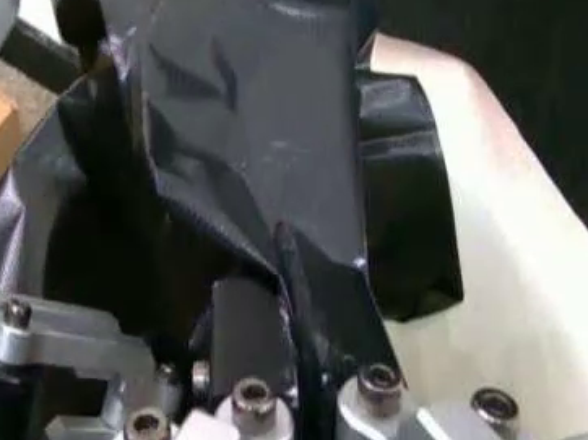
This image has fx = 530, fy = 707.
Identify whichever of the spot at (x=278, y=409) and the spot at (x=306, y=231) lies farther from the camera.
the spot at (x=306, y=231)
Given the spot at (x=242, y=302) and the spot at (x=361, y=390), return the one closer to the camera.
the spot at (x=361, y=390)
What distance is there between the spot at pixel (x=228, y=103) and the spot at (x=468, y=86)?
0.301 m
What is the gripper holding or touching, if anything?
Apparently a shiny black sheet
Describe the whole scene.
A close view from the gripper shows creased, shiny black material, like plastic or faux leather, filling much of the picture. Metal gripper parts with round bolts are along the bottom edge. A smooth pale surface is on the right, with a dark area beyond it, and part of an orange-brown object shows at the left edge.
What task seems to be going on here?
Handling a sheet of flexible material
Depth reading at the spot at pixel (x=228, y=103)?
0.134 m
